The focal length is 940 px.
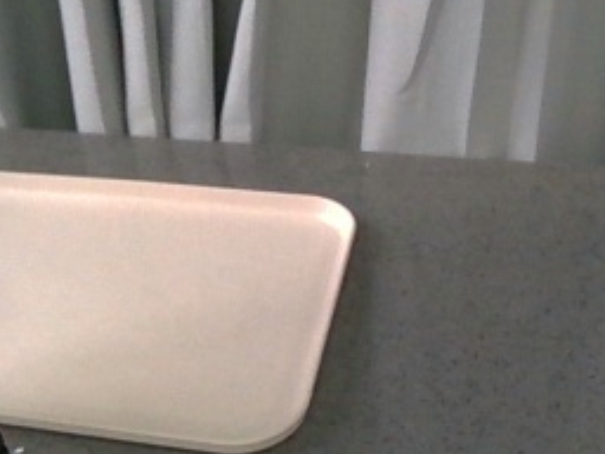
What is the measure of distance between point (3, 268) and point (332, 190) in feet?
0.73

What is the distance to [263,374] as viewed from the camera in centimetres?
47.9

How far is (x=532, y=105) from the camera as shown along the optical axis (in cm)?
65.4

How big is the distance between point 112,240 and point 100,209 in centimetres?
4.3

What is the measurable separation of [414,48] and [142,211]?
0.21m

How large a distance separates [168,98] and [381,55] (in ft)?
0.55

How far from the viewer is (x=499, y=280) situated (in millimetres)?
551

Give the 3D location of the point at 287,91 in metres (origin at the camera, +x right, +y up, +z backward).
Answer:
(-0.011, 0.101, -0.706)

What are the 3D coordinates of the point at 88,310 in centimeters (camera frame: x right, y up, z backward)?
(-11.9, -4.7, -52.9)

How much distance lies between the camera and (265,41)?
0.68 meters

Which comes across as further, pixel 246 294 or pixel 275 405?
pixel 246 294

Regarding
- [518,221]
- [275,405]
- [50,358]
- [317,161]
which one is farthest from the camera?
[317,161]

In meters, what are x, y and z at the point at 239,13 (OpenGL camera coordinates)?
(-0.044, 0.152, -0.676)

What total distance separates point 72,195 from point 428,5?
0.27 metres

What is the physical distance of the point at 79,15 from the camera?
2.202 feet

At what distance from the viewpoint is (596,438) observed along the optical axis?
43.7 centimetres

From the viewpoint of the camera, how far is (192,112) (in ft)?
2.32

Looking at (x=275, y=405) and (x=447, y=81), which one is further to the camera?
(x=447, y=81)

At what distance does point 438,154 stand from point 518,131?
60 mm

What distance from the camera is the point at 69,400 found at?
1.522 ft

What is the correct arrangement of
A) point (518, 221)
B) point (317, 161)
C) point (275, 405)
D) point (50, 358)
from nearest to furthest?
1. point (275, 405)
2. point (50, 358)
3. point (518, 221)
4. point (317, 161)

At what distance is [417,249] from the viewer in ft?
1.91

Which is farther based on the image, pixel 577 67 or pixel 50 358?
pixel 577 67
